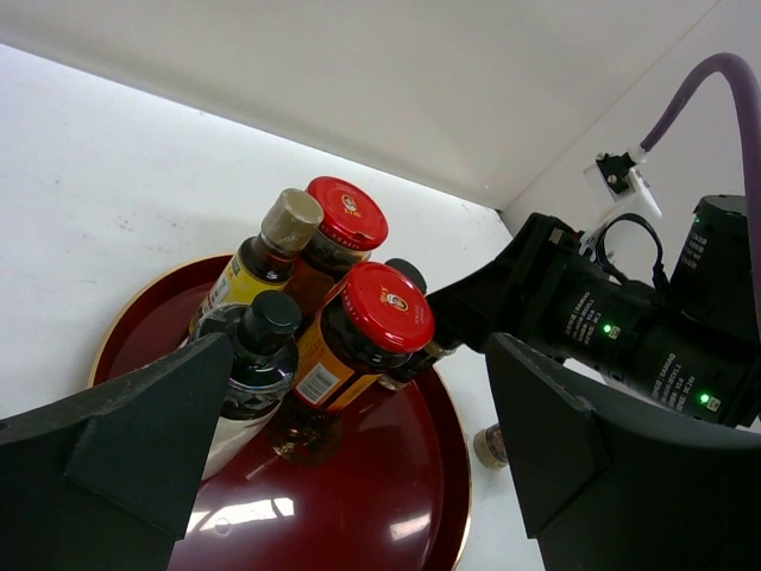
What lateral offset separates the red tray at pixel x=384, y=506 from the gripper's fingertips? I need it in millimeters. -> Right by 15 mm.
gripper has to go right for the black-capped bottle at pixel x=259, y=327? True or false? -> False.
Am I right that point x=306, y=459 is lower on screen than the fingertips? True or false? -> True.
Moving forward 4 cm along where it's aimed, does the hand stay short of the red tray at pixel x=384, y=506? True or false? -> False.
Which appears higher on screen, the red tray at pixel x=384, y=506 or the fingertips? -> The fingertips.
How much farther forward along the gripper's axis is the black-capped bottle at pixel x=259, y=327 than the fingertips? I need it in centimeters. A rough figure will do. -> ~4 cm.
